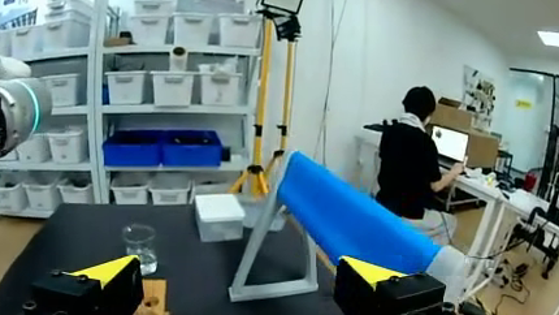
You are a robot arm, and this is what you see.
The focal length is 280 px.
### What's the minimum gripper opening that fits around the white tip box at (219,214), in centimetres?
11.0 centimetres

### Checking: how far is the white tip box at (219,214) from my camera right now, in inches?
24.7 inches

